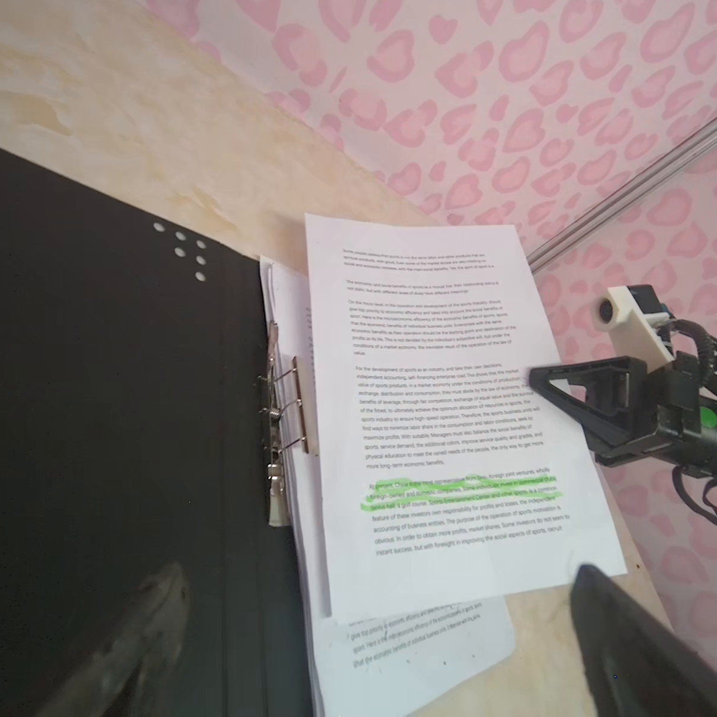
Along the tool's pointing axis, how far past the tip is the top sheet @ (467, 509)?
approximately 14.4 cm
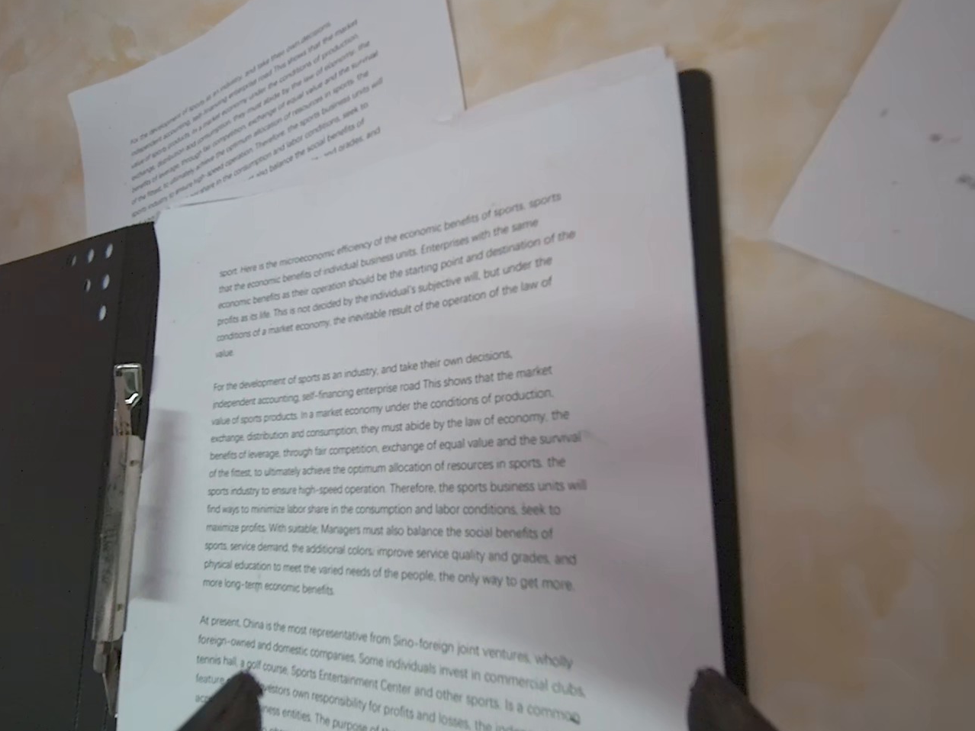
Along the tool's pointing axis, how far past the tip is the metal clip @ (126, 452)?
approximately 12.0 cm
